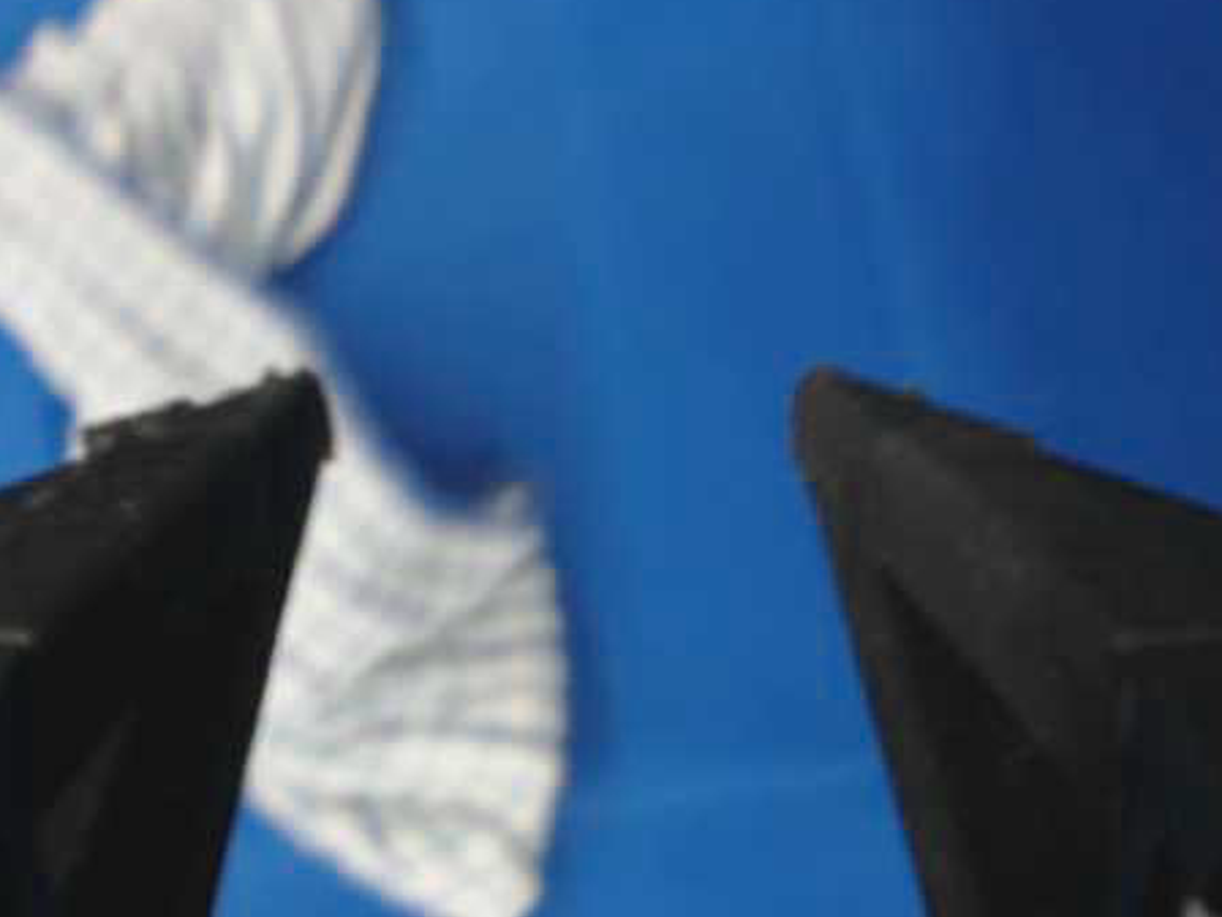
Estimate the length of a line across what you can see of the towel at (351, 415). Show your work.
Physical size ≈ 25.6 cm
Opposite edges: (91, 3), (562, 749)
Apparent size = √((562 − 91)² + (749 − 3)²) = 882 px
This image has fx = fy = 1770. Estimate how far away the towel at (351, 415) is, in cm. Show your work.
Distance = focal length × physical size ÷ apparent size = 1770 × 25.6 ÷ 882 = 51.4 cm
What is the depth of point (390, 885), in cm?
46.2
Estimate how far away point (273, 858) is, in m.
0.470
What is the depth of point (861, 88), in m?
0.562
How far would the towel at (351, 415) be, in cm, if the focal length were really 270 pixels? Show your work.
Distance = focal length × physical size ÷ apparent size = 270 × 25.6 ÷ 882 = 7.8 cm
